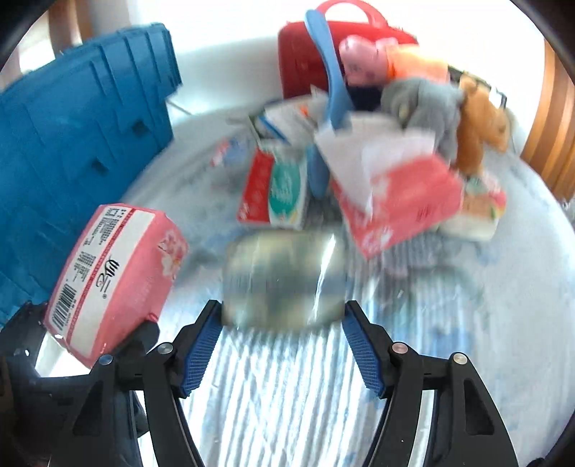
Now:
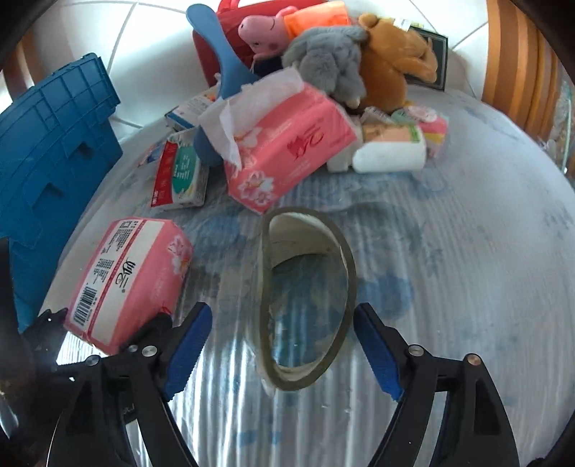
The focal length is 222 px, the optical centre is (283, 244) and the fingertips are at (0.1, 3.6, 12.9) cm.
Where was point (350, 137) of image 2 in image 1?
[456, 210]
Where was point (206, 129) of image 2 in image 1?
[330, 160]
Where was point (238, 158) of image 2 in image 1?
[371, 207]
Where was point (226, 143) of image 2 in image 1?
[365, 189]
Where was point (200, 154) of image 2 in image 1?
[313, 182]
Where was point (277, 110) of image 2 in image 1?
[407, 169]
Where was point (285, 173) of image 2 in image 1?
[404, 230]
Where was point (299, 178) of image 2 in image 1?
[411, 237]
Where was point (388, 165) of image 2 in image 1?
[468, 234]
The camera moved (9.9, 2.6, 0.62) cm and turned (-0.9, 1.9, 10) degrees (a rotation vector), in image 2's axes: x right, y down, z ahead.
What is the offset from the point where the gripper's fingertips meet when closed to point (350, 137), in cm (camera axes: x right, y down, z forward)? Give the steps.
In image 1: (456, 210)
Lens distortion: too large to triangulate
Depth by eye ~ 16.3 cm
Right of the camera ~ 5.6 cm
Down from the camera ~ -9.0 cm
From the fingertips = (right, down, depth) - fingertips = (5.6, -9.0, 16.3) - (0.1, 3.6, 12.9) = (5.5, -12.6, 3.4) cm
Between the fingers? no
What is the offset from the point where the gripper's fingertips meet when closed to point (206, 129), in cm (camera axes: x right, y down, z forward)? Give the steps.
In image 1: (330, 160)
Lens distortion: too large to triangulate
Depth by eye ~ 17.6 cm
Right of the camera ~ -7.1 cm
Down from the camera ~ -10.6 cm
From the fingertips = (right, down, depth) - fingertips = (-7.1, -10.6, 17.6) - (0.1, 3.6, 12.9) = (-7.2, -14.2, 4.7) cm
Between the fingers? no
